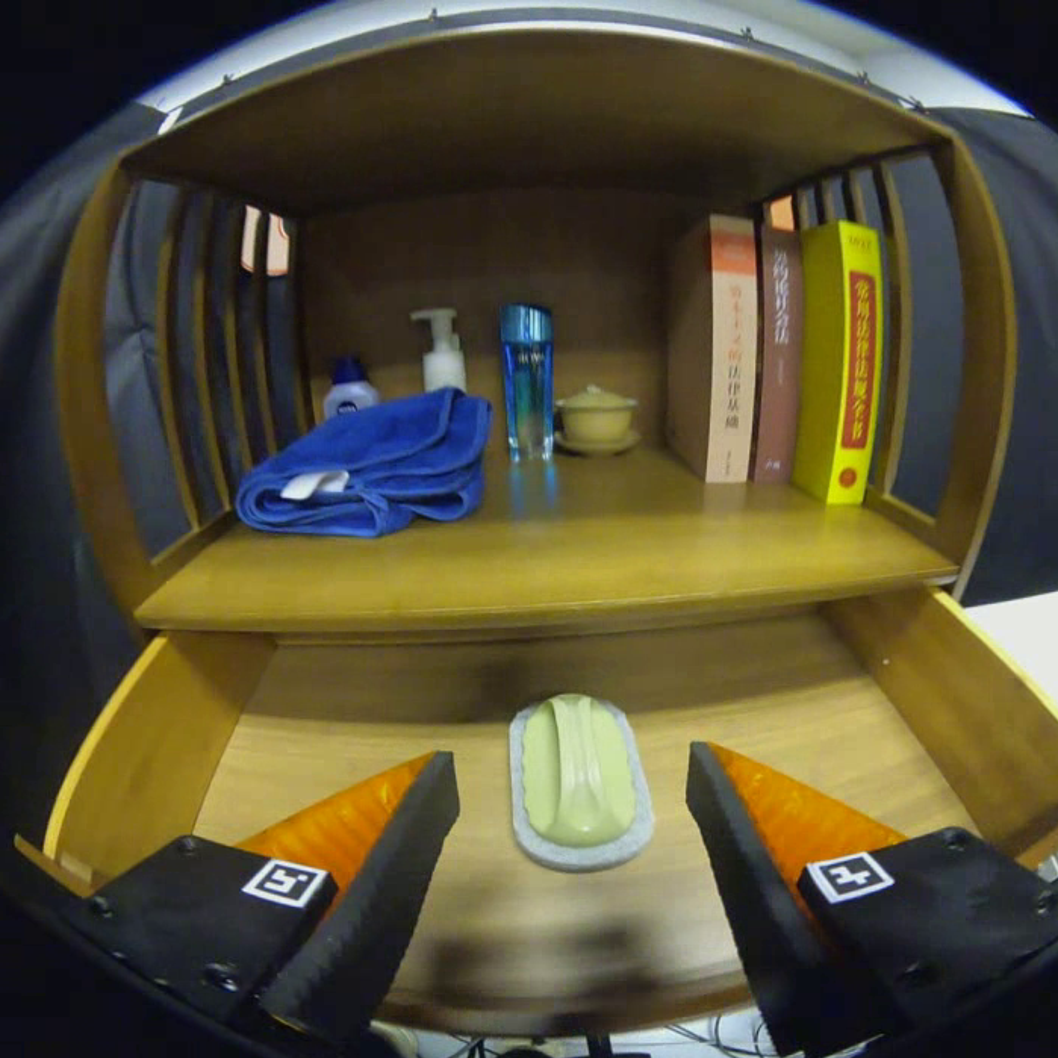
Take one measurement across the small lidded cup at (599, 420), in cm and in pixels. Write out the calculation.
True size ≈ 7.8 cm
Edge pixels: (557, 420), (636, 420)
Size in pixels = 636 − 557 = 79 px
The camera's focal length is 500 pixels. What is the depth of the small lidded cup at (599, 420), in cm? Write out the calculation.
Depth = focal length × true size / size in pixels = 500 × 7.8 / 79 = 49.4 cm
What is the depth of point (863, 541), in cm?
29.5
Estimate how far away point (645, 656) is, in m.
0.380
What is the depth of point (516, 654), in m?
0.384
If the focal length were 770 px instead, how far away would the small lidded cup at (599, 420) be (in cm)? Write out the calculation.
Depth = focal length × true size / size in pixels = 770 × 7.8 / 79 = 76.0 cm
